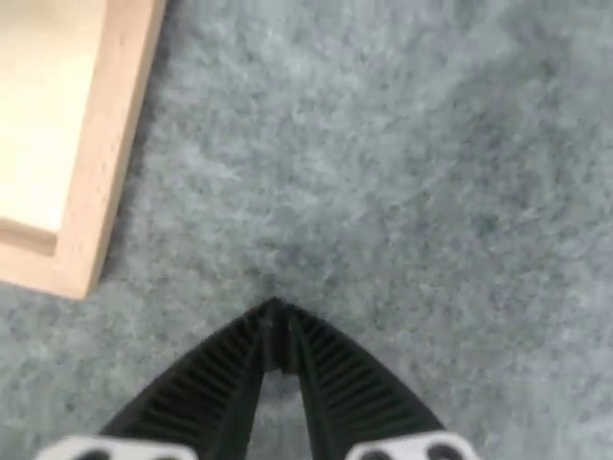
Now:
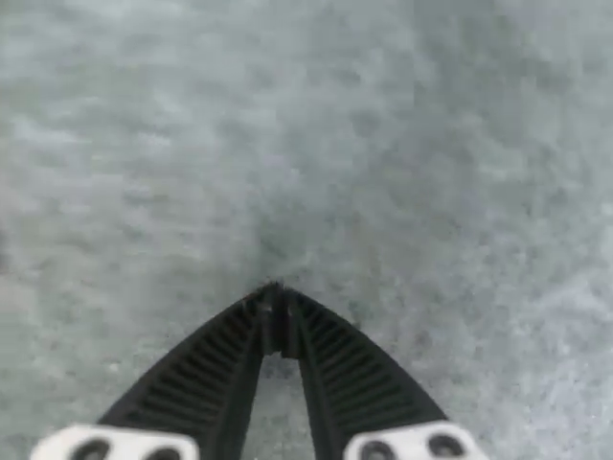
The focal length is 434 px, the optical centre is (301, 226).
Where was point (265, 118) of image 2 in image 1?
[410, 205]
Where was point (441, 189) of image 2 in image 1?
[537, 304]
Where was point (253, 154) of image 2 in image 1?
[388, 233]
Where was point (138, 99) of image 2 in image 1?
[305, 158]
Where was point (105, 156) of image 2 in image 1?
[258, 200]
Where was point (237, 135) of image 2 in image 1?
[380, 213]
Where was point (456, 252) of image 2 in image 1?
[530, 361]
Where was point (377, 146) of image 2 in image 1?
[497, 254]
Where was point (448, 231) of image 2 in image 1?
[531, 341]
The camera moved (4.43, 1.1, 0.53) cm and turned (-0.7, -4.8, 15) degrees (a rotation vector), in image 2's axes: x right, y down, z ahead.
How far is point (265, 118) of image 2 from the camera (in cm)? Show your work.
Same point in image 1: (410, 205)
Lens distortion: small
Corrected for the turn = (410, 205) rotated by (0.7, 4.8, -15) degrees = (439, 166)
Shift in x = 439 - 265 = 174 px
Pixels from centre = 439 - 301 = 138 px
Depth = (focal length * move right - pixels from centre * move ahead) / shift = (434 * 4.43 - 138 * 0.53) / 174 = (1922.62 - 73.14) / 174 = 1849.48 / 174 = 10.6 cm
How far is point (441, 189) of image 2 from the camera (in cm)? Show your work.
Same point in image 1: (537, 304)
Lens distortion: small
Corrected for the turn = (537, 304) rotated by (0.7, 4.8, -15) degrees = (598, 231)
Shift in x = 598 - 441 = 157 px
Pixels from centre = 598 - 301 = 297 px
Depth = (focal length * move right - pixels from centre * move ahead) / shift = (434 * 4.43 - 297 * 0.53) / 157 = (1922.62 - 157.41) / 157 = 1765.21 / 157 = 11.2 cm
